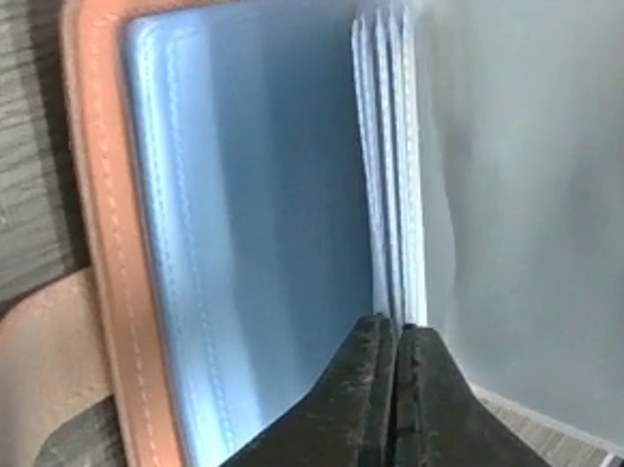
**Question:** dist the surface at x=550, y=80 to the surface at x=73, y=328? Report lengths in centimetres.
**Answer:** Approximately 8.5cm

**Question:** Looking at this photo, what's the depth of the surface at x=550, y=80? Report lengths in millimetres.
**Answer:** Approximately 146mm

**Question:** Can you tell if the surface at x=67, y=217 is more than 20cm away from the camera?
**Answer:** No

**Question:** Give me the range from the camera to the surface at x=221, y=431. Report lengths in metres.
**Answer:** Approximately 0.161m

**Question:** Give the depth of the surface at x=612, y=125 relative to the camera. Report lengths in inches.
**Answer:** Approximately 5.6in

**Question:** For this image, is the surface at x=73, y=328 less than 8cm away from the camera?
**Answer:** No

